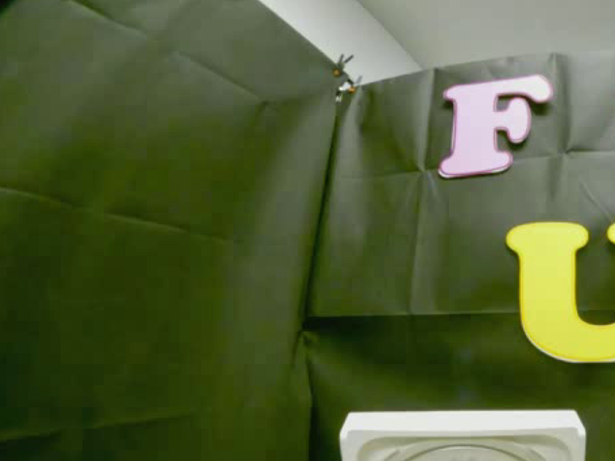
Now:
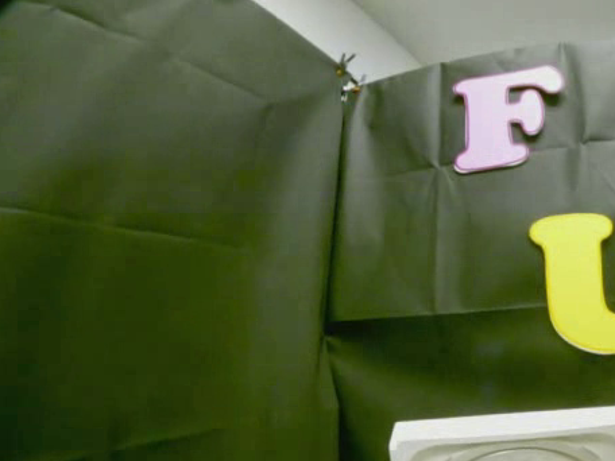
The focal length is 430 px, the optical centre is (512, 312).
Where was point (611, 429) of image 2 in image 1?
[558, 431]
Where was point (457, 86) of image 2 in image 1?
[448, 92]
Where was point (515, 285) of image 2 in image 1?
[490, 289]
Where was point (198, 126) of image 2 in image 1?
[194, 119]
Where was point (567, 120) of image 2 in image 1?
[552, 129]
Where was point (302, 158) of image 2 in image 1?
[293, 155]
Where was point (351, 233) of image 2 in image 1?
[334, 231]
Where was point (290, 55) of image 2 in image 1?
[289, 54]
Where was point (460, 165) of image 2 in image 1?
[444, 169]
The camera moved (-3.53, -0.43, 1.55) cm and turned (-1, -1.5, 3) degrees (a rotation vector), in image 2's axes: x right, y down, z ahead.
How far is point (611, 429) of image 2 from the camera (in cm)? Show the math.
In image 1: (558, 431)
Lens distortion: too large to triangulate
Depth by eye ≈ 39.9 cm
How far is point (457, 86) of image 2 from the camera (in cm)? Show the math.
In image 1: (448, 92)
Lens distortion: too large to triangulate
Depth by eye ≈ 106.9 cm
